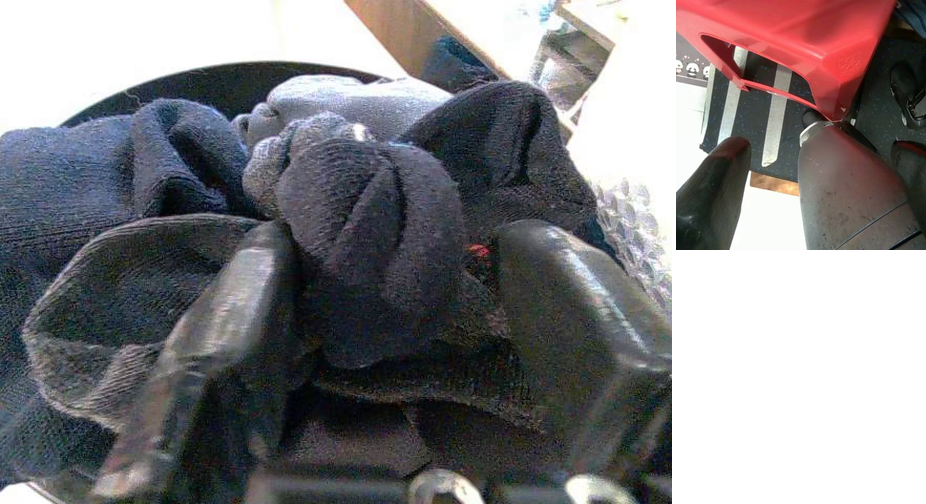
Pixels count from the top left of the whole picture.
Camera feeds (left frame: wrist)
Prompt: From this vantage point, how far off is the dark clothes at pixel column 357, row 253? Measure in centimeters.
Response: 8.2 centimetres

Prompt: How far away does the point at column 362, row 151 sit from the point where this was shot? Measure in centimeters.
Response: 8.4 centimetres

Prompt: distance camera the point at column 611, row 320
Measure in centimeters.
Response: 6.2 centimetres

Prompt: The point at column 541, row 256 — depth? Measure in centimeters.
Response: 7.7 centimetres

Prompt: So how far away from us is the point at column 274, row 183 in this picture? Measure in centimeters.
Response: 9.9 centimetres

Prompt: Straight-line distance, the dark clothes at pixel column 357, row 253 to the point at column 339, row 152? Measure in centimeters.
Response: 2.0 centimetres

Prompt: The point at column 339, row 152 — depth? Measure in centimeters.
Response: 8.4 centimetres

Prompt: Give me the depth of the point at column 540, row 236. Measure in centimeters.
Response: 8.0 centimetres

